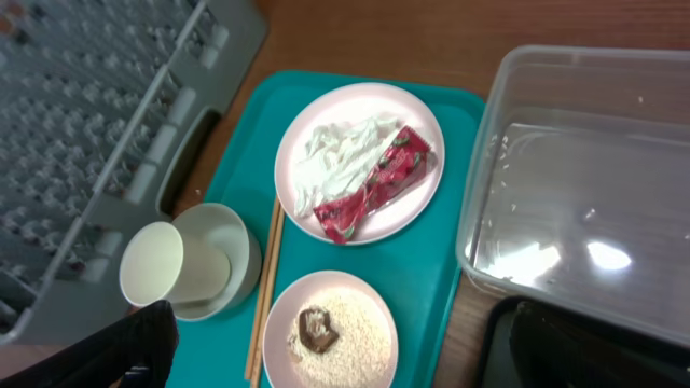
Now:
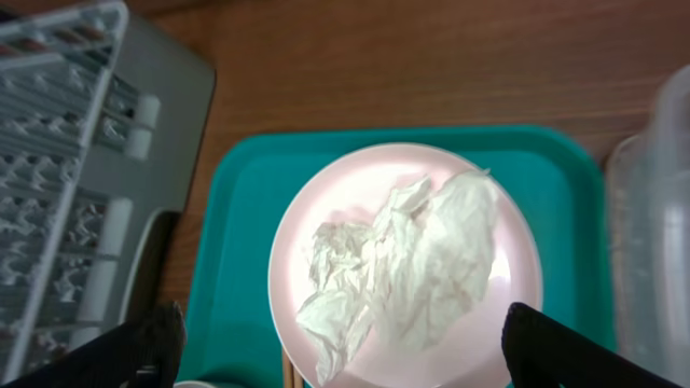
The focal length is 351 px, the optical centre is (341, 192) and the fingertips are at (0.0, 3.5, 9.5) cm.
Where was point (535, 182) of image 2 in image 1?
[459, 127]
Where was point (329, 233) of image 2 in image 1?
[323, 131]
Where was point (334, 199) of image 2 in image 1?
[332, 112]
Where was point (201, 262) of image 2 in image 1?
[229, 149]
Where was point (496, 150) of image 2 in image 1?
[442, 104]
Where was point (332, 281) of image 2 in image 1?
[318, 153]
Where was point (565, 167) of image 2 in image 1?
[476, 119]
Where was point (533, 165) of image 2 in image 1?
[459, 116]
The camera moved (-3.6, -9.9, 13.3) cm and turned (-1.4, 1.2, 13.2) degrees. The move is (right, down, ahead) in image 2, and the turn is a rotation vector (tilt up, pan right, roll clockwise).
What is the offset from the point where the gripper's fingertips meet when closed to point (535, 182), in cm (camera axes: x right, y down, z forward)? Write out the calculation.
Match in image 1: (459, 127)
Lens distortion: small
Corrected for the turn = (459, 127) rotated by (1.4, -1.2, -13.2) degrees = (433, 94)
Parallax in x = 433 − 535 = -102 px
Pixels from centre = 433 − 341 = 92 px
Depth = (focal length × move right − pixels from centre × move ahead) ÷ parallax = (351 × (-3.6) − 92 × 13.3) ÷ (-102) = (-1263.6 − 1223.6) ÷ (-102) = -2487.2 ÷ (-102) = 24.4 cm
Right of the camera = (x − centre x) × depth ÷ focal length = (535 − 341) × 24.4 ÷ 351 = 13.5 cm
Down from the camera = (y − centre y) × depth ÷ focal length = (182 − 192) × 24.4 ÷ 351 = -0.7 cm
From the fingertips = (right, down, depth) − fingertips = (13.5, -0.7, 24.4) − (0.0, 3.5, 9.5) = (13.5, -4.2, 14.9) cm
Between the fingers? no
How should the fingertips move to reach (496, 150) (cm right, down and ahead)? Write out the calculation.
Match in image 1: (442, 104)
Lens distortion: small
Corrected for the turn = (442, 104) rotated by (1.4, -1.2, -13.2) degrees = (411, 75)
Parallax in x = 411 − 496 = -85 px
Pixels from centre = 411 − 341 = 70 px
Depth = (focal length × move right − pixels from centre × move ahead) ÷ parallax = (351 × (-3.6) − 70 × 13.3) ÷ (-85) = (-1263.6 − 931) ÷ (-85) = -2194.6 ÷ (-85) = 25.8 cm
Right of the camera = (x − centre x) × depth ÷ focal length = (496 − 341) × 25.8 ÷ 351 = 11.4 cm
Down from the camera = (y − centre y) × depth ÷ focal length = (150 − 192) × 25.8 ÷ 351 = -3.1 cm
From the fingertips = (right, down, depth) − fingertips = (11.4, -3.1, 25.8) − (0.0, 3.5, 9.5) = (11.4, -6.6, 16.3) cm
Between the fingers? no
